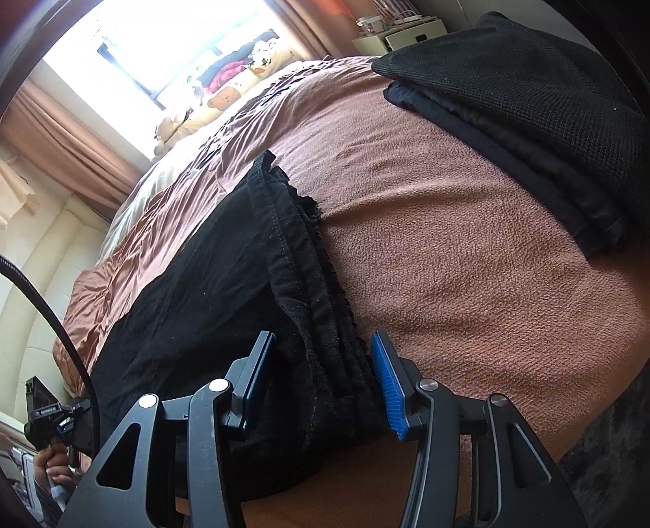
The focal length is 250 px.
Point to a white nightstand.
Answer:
(406,36)

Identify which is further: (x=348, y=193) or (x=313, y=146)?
(x=313, y=146)

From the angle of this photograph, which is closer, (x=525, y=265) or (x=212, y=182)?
(x=525, y=265)

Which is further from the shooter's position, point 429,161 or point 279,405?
point 429,161

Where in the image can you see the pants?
(195, 284)

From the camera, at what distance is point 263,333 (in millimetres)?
111

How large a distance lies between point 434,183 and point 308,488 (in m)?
0.191

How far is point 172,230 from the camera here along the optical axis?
1.402 feet

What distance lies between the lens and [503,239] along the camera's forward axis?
0.106 m

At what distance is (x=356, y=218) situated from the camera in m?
0.168

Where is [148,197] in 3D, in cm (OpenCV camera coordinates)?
(-67.8, -32.0, 81.5)

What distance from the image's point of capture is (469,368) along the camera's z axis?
0.304 feet

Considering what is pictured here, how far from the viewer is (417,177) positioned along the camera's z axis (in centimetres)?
15.6

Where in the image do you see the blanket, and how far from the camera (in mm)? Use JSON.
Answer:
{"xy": [466, 264], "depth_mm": 114}

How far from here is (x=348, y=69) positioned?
313mm

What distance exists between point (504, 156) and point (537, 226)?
1.83 inches

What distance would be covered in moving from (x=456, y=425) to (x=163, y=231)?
1.864 ft

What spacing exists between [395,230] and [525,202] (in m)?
0.083

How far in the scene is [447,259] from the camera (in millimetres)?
122

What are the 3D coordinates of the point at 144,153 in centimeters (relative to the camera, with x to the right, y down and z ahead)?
(-121.8, -86.6, 131.1)
